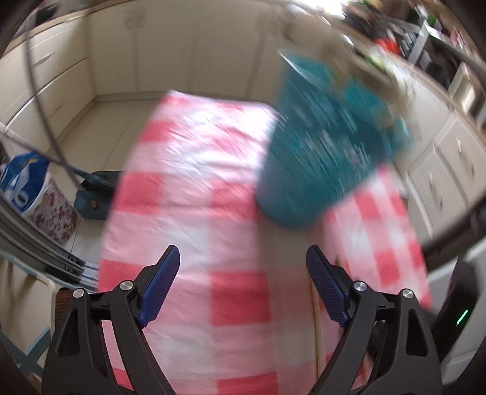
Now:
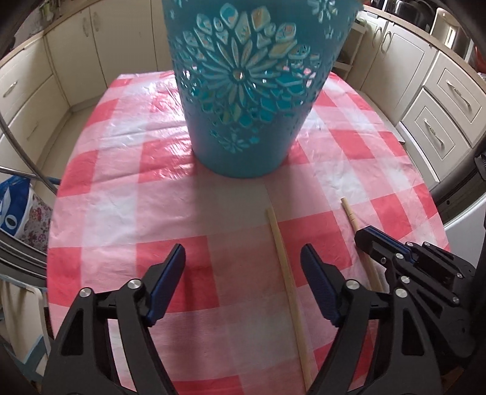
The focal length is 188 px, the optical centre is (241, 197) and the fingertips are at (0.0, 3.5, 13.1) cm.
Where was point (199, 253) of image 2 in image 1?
[259, 283]
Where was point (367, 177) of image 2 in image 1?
[374, 235]
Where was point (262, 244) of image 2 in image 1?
[302, 280]
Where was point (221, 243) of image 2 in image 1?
[275, 277]
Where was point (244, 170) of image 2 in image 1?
[296, 223]
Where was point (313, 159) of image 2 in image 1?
[339, 218]
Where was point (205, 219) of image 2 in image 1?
[265, 258]
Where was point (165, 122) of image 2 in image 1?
[229, 163]
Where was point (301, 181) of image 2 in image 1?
[329, 234]
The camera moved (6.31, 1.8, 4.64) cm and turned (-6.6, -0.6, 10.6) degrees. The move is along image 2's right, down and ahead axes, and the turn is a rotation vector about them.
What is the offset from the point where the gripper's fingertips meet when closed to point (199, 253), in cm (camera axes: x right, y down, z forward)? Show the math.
In image 1: (259, 283)
Lens distortion: too large to triangulate
Depth ≈ 12.9 cm
Right of the camera ≈ -3.1 cm
Down from the camera ≈ 4.0 cm
Offset = (right, down, depth) - fingertips = (-3.1, 4.0, 12.9) - (0.0, 3.5, 13.1) = (-3.1, 0.5, -0.2) cm
Between the fingers? maybe
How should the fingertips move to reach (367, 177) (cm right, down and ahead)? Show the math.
In image 1: (374, 235)
Lens distortion: too large to triangulate
Depth ≈ 18.5 cm
Right of the camera ≈ 15.0 cm
Down from the camera ≈ -2.4 cm
Offset = (right, down, depth) - fingertips = (15.0, -2.4, 18.5) - (0.0, 3.5, 13.1) = (15.0, -5.9, 5.4) cm
Between the fingers? no
